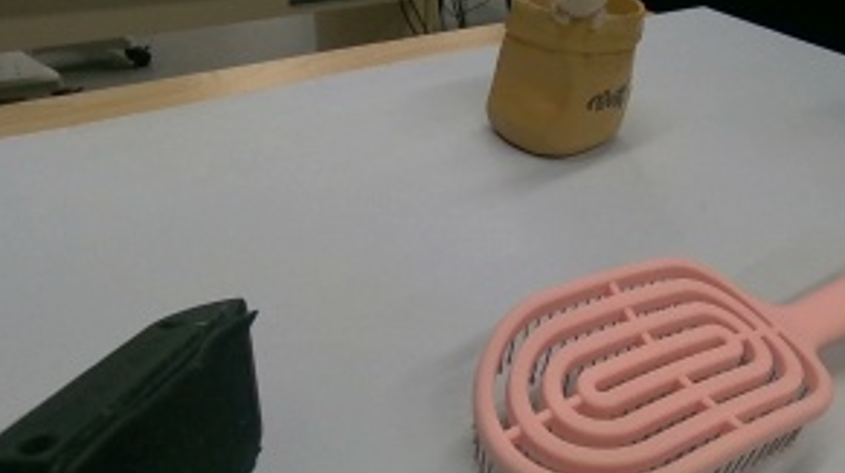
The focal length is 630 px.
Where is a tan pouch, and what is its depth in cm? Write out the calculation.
Position in the image: (558, 94)
Edges: (501, 58), (627, 81)
Apparent size = √((627 − 501)² + (81 − 58)²) = 128 px
Actual size ≈ 7.1 cm
Depth = focal length × actual size ÷ apparent size = 630 × 7.1 ÷ 128 = 34.9 cm
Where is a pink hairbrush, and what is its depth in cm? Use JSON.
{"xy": [651, 378], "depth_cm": 18.6}
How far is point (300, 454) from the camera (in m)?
0.190
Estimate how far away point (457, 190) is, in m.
0.323
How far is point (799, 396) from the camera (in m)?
0.196
